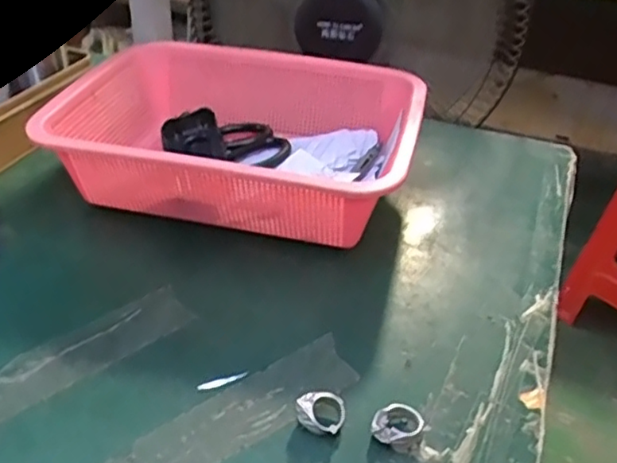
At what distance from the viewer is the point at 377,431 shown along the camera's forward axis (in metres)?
0.354

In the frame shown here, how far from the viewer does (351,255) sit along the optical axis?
496 millimetres

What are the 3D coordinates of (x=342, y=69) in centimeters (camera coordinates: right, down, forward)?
(3.3, -15.6, 59.8)

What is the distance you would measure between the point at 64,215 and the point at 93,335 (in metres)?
0.147

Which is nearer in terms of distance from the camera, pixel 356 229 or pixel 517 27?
pixel 356 229

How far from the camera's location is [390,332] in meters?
0.428

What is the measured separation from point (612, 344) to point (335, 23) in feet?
3.356

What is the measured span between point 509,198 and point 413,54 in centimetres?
32.1

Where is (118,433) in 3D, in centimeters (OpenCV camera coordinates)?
(-11.0, 11.6, 35.7)

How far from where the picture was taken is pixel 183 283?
17.96 inches

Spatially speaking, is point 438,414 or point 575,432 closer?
point 438,414

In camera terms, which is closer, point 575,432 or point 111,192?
point 111,192

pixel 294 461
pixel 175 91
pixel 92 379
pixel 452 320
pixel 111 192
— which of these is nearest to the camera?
pixel 294 461

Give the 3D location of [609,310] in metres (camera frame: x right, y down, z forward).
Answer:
(0.648, 0.170, 1.333)

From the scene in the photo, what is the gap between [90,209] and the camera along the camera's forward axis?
0.530 meters

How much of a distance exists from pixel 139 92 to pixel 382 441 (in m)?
0.427

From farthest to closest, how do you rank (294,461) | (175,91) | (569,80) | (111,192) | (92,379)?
(569,80)
(175,91)
(111,192)
(92,379)
(294,461)

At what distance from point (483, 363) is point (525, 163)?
27.6cm

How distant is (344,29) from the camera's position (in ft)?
2.181

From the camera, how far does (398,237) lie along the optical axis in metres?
0.517

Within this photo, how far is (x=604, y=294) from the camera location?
1338 mm

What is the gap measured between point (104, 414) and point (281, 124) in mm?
358

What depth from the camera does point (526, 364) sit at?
41.0cm
